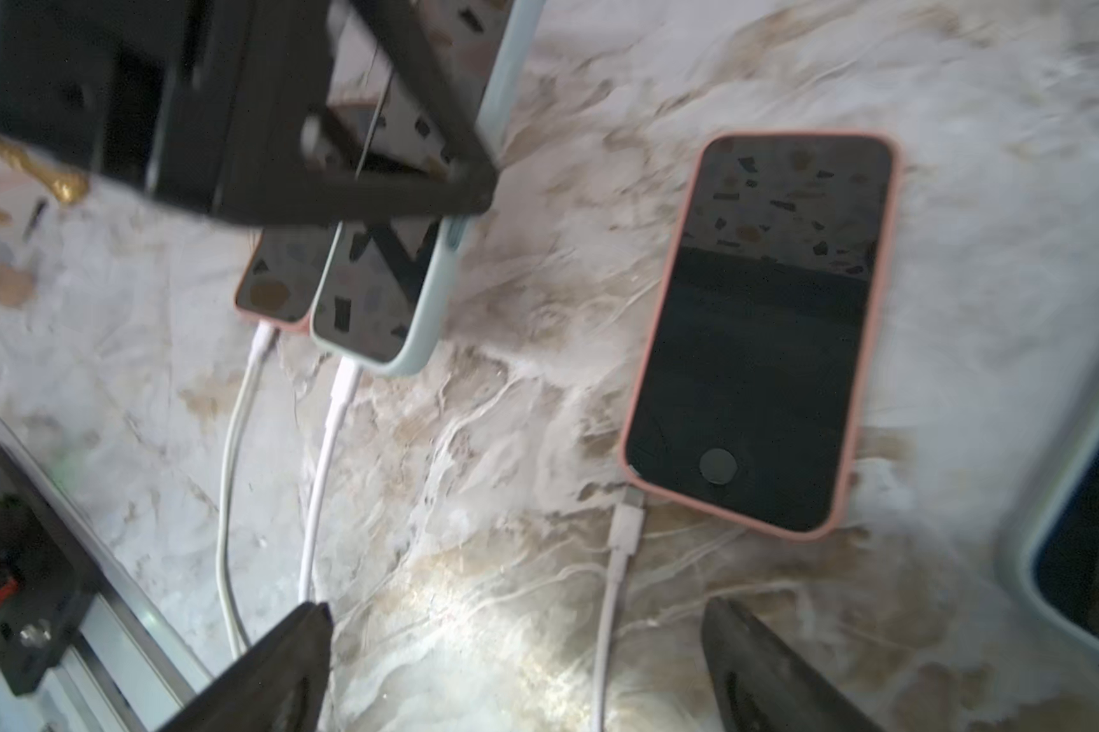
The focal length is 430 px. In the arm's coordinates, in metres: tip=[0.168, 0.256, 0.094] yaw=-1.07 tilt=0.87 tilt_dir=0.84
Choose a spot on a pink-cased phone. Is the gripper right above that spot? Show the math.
Pink-cased phone: pixel (753, 523)
Going straight down, the gripper lands at: (600, 590)
Gap right in the image: about 0.055 m
Gap up in the image: about 0.022 m
Image right, in the arm's axes = (cos(yaw), sin(yaw)) = (cos(-1.07), sin(-1.07)) = (0.480, -0.877)
Image up, in the arm's axes = (-sin(yaw), cos(yaw)) = (0.877, 0.480)
Move = gap right * image right + gap up * image up = 0.055 * (0.480, -0.877) + 0.022 * (0.877, 0.480) = (0.046, -0.038) m
Goal = tip + move = (0.168, 0.256) + (0.046, -0.038) = (0.214, 0.218) m
Distance to move = sqrt(0.046^2 + (-0.038)^2) = 0.060 m
Lined up (within 0.02 m)? 0.060 >= 0.02, so no
